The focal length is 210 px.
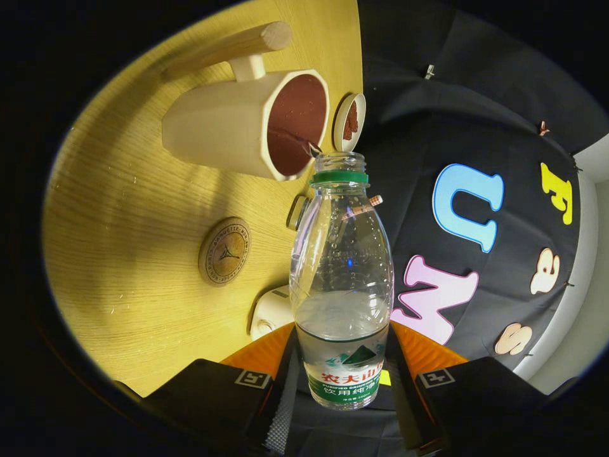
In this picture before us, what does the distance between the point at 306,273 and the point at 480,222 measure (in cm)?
74.6

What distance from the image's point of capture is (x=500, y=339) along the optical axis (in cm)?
44.3

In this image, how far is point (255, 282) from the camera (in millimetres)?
334

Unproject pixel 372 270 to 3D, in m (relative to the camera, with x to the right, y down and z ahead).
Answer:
(0.032, 0.023, 0.095)

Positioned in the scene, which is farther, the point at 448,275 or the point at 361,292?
the point at 448,275

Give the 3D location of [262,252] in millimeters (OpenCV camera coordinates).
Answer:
(-70, 45, 338)

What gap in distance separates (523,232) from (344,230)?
90.7 centimetres

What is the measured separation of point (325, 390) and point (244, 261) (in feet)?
0.74

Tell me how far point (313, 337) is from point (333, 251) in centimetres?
5.6

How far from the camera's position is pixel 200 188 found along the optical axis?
19.1 centimetres

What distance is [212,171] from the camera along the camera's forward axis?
199 mm

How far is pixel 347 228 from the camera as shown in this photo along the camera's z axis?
0.10 metres

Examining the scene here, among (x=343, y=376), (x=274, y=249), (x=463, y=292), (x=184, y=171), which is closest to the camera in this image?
(x=343, y=376)

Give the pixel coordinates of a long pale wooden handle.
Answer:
(229, 47)

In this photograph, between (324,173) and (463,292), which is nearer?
(324,173)

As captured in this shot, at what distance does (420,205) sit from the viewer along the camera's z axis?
0.60 meters

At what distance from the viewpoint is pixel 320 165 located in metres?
0.11

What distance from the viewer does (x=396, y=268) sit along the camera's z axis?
60.4cm
